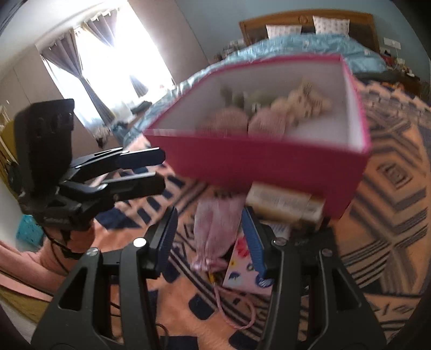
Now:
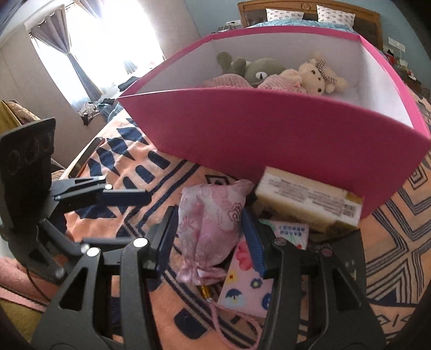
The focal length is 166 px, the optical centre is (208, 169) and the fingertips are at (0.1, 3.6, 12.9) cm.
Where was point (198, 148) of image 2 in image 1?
[207, 172]
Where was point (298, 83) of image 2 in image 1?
[284, 114]
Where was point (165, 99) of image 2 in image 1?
[182, 138]
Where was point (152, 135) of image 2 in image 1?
[171, 162]
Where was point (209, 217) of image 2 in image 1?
[216, 222]
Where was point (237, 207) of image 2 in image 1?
[236, 214]
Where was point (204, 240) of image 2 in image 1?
[211, 238]
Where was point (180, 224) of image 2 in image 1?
[195, 228]
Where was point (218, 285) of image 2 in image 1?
[223, 272]
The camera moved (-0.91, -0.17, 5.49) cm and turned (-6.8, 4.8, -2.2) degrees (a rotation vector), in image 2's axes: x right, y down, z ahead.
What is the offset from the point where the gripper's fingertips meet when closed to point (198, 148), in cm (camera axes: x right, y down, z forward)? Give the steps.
Same point in image 1: (207, 172)
Lens distortion: small
Without the rotation = (207, 172) rotated by (6.8, -4.8, 2.2) degrees = (193, 152)
Parallax in x = 193 - 198 = -5 px, too small to triangulate
Depth ≈ 16.5 cm
Right of the camera = (x - centre x) × depth / focal length = (198 - 208) × 16.5 / 166 = -1.0 cm
Down from the camera = (y - centre y) × depth / focal length = (148 - 169) × 16.5 / 166 = -2.1 cm
From the fingertips = (right, down, depth) - fingertips = (-1.0, -2.1, 16.5) - (0.1, 3.6, 12.9) = (-1.1, -5.7, 3.6) cm
Is that point where the fingertips would close? no
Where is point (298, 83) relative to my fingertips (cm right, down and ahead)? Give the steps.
Same point in image 1: (284, 114)
Lens distortion: too large to triangulate
Depth ≈ 16.2 cm
Right of the camera ≈ 11.0 cm
Down from the camera ≈ -10.5 cm
From the fingertips = (right, down, depth) - fingertips = (11.0, -10.5, 16.2) - (0.1, 3.6, 12.9) = (10.9, -14.1, 3.3) cm
Is that point where the fingertips would close? no
